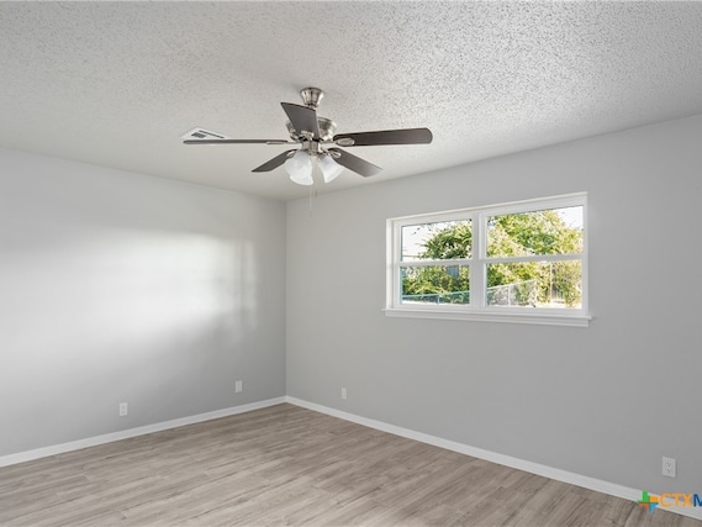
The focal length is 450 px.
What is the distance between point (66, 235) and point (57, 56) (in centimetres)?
217

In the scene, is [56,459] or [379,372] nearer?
[56,459]

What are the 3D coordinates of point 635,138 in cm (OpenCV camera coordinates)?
(193, -85, 309)

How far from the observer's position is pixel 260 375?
536 cm

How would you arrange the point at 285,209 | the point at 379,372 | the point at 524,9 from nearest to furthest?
1. the point at 524,9
2. the point at 379,372
3. the point at 285,209

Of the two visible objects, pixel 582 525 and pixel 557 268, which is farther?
pixel 557 268

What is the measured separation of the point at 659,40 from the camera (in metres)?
2.01

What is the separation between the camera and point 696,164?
2851mm

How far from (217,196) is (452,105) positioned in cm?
310

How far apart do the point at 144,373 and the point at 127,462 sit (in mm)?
937

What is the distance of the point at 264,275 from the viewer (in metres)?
5.47

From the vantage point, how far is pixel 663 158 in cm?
298

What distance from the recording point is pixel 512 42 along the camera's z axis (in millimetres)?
2042

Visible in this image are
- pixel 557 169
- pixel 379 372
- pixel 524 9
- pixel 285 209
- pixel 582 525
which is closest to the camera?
pixel 524 9

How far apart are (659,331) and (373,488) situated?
7.15 ft

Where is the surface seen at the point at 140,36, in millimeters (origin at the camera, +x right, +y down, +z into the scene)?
(-932, -1002, 1998)

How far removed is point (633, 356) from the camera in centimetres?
304

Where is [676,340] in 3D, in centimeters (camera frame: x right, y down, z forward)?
(206, 48, 288)

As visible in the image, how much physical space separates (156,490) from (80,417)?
4.29 ft

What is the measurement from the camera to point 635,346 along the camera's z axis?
304 centimetres

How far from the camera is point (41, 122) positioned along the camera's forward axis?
120 inches

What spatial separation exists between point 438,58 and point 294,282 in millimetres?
3799

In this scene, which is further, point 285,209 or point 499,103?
point 285,209
